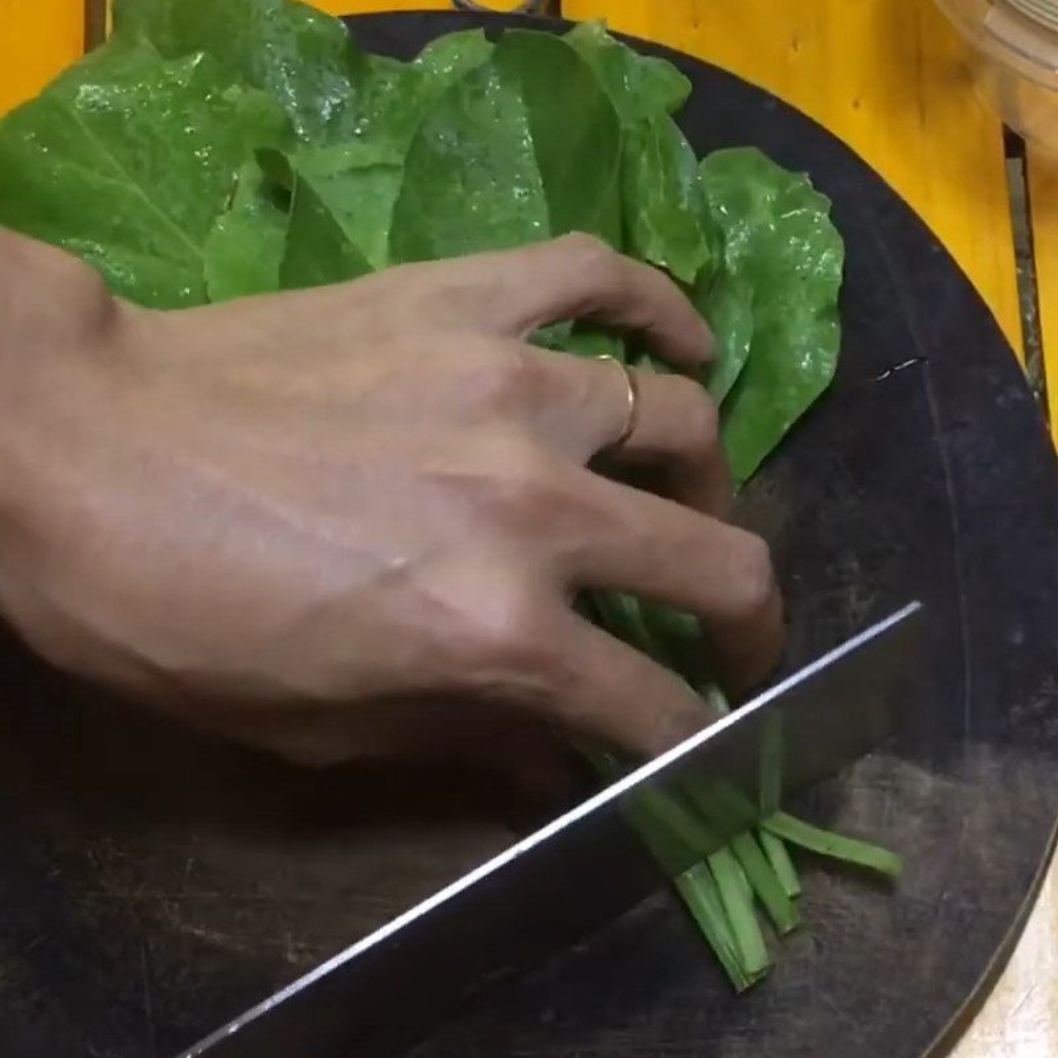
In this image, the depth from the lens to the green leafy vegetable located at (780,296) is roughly 68.0 cm.
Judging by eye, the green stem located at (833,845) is 62.1 cm from the camera.
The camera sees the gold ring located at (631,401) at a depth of 58.9 cm.
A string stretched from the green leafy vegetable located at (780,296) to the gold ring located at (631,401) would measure 10.6 cm.
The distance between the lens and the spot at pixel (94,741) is 64.9 cm.
